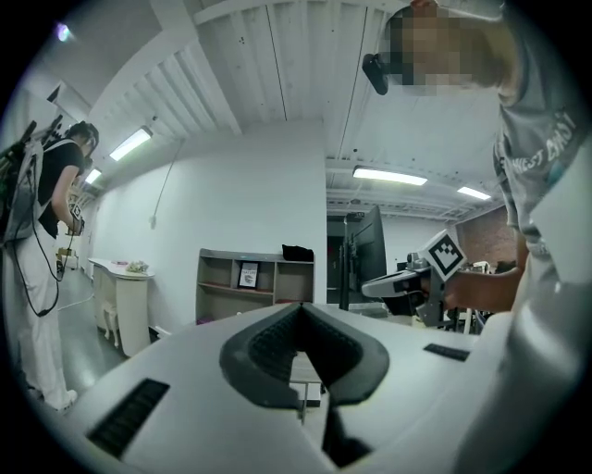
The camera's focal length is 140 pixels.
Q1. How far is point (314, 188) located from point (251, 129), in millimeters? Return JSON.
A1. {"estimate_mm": 1157}

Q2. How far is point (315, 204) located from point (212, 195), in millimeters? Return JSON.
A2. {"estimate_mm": 997}

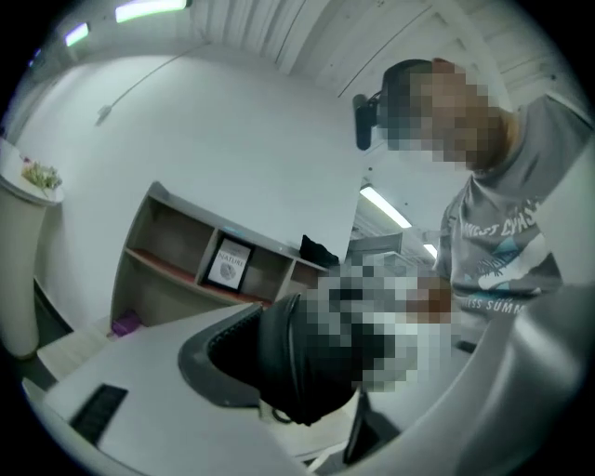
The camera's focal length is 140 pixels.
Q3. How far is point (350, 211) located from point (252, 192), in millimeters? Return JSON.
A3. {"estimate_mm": 604}

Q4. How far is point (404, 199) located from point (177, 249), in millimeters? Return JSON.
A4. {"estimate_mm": 2883}

